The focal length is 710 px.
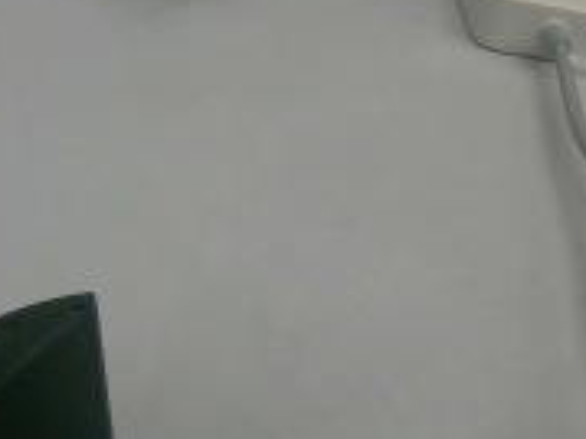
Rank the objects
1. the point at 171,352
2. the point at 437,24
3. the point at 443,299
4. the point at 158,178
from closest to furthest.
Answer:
the point at 171,352 → the point at 443,299 → the point at 158,178 → the point at 437,24

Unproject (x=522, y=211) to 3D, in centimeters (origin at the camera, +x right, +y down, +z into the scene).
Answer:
(8.4, -0.3, 25.1)

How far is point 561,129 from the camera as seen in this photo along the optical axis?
0.987ft

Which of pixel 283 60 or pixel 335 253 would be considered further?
pixel 283 60

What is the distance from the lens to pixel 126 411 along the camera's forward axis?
17.2cm

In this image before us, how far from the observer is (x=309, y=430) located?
172 millimetres

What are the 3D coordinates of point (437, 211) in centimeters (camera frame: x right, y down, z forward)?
(5.1, -0.3, 24.5)

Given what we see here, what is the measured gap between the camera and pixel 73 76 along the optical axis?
0.282 meters

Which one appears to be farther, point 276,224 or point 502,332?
point 276,224

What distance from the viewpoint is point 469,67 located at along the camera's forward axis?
0.334 m

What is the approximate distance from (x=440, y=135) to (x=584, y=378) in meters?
0.122

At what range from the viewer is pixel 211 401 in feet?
0.578

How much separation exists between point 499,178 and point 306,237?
8.7 centimetres

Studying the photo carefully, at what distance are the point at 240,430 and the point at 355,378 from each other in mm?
34

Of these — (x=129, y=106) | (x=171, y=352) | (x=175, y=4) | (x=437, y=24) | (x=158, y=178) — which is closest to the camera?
(x=171, y=352)

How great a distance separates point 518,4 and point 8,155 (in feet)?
0.761

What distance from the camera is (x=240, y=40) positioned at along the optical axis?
1.057ft

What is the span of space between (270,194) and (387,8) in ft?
0.573

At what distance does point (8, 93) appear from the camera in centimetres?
26.8

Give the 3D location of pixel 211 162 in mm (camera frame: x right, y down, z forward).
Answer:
(-27, -19, 252)

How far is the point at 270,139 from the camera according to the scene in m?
0.267

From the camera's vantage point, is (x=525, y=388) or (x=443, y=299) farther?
(x=443, y=299)

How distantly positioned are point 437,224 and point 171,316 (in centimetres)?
9.6
